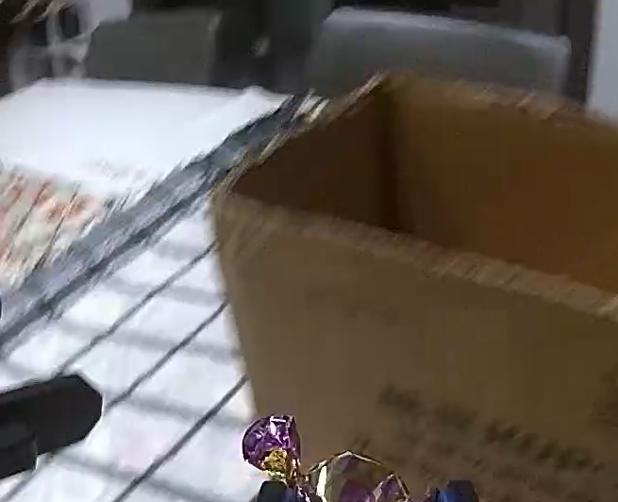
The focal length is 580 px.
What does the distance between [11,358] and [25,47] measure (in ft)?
6.929

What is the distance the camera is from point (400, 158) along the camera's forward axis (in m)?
0.307

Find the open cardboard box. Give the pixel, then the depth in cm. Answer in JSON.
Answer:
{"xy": [556, 372], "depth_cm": 14.6}

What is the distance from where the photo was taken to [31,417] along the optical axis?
0.378 feet

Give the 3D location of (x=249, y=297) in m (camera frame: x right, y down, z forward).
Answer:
(-0.021, 0.016, 0.203)

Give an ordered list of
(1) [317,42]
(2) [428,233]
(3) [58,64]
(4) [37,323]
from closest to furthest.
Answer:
(2) [428,233], (4) [37,323], (1) [317,42], (3) [58,64]

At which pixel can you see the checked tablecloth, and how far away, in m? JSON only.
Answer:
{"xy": [131, 494], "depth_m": 0.268}

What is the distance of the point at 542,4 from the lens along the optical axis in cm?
130.3

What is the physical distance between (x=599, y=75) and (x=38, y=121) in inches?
45.40

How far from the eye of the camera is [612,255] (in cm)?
26.5

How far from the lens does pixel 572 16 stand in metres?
1.149

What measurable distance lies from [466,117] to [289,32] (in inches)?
64.57

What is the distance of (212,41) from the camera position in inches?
33.51

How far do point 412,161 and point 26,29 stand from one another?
2212 millimetres

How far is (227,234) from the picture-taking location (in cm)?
19.2

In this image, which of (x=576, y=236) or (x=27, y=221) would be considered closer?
(x=576, y=236)

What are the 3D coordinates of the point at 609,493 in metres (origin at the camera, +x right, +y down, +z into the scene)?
(0.097, 0.076, 0.158)

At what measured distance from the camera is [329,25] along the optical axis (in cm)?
76.5

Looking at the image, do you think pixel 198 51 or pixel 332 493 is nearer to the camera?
pixel 332 493
